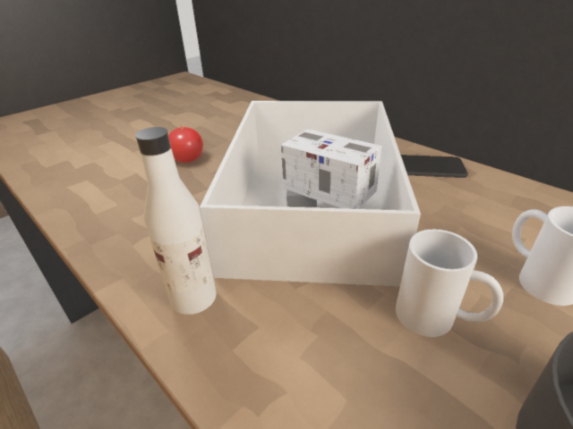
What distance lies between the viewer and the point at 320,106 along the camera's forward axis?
0.743m

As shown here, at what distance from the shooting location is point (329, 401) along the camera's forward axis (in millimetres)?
374

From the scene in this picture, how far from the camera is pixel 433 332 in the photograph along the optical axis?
1.400ft

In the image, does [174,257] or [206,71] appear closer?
[174,257]

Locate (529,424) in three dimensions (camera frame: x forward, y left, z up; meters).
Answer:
(0.317, -0.208, -0.180)

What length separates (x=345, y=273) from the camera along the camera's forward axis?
49.1 centimetres

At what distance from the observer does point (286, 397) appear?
379 mm

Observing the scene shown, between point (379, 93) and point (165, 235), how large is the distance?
75.1 centimetres

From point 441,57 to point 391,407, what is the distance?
73.2 cm

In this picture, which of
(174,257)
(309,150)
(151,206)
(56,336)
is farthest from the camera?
(56,336)

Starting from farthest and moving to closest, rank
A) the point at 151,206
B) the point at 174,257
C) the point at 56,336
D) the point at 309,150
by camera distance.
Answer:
the point at 56,336 → the point at 309,150 → the point at 174,257 → the point at 151,206

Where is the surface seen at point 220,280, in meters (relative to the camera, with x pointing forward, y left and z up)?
(0.515, 0.091, -0.091)

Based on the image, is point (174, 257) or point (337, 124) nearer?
point (174, 257)

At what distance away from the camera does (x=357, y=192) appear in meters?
0.525

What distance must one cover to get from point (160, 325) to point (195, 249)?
115mm

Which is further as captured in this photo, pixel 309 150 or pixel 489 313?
pixel 309 150

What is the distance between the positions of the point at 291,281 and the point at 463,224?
0.996 feet

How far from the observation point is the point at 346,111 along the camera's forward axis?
74.4 cm

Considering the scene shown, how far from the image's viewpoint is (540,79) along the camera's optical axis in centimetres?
70.1

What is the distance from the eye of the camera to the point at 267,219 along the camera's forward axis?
451mm

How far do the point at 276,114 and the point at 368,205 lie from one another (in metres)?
0.274

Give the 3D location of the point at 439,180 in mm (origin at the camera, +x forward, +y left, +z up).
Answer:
(716, -294, 66)

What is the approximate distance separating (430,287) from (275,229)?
188 millimetres
